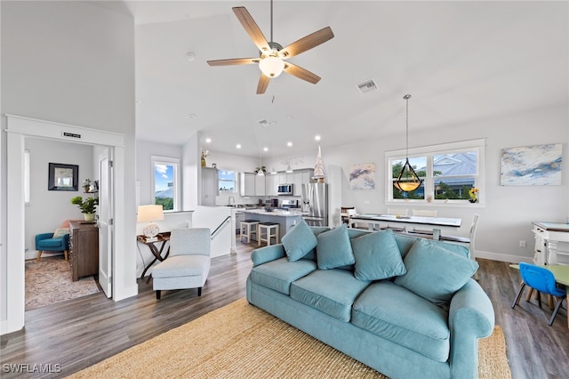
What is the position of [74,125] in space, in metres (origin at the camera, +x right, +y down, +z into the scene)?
(-2.53, -0.76, 2.61)

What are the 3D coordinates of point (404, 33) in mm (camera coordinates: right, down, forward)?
(1645, -2130, 2963)

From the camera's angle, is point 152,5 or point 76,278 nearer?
point 152,5

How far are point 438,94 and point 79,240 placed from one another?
22.1ft

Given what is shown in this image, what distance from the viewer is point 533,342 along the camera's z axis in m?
2.01

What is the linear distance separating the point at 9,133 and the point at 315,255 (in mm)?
3596

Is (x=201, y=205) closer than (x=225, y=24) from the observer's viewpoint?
No

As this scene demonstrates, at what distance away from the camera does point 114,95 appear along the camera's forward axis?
115 inches

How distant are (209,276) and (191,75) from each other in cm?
365

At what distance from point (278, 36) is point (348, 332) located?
3.85 meters

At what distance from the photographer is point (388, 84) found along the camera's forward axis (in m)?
3.95

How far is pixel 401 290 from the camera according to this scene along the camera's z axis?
6.47ft

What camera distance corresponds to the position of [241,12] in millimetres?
1829

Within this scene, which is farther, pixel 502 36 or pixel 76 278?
pixel 76 278

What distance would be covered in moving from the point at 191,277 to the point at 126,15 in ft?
12.0

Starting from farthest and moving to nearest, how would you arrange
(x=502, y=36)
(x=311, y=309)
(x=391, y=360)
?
1. (x=502, y=36)
2. (x=311, y=309)
3. (x=391, y=360)

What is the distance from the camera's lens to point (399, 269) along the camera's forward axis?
2.10 metres

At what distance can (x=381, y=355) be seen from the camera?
1644mm

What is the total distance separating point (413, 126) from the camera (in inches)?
204

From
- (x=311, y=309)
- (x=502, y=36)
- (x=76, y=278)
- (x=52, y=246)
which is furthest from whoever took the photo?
(x=52, y=246)

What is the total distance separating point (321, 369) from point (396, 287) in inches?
38.0

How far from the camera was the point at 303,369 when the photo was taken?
173cm

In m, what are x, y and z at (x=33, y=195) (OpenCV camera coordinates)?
(-5.70, 0.13, 4.92)
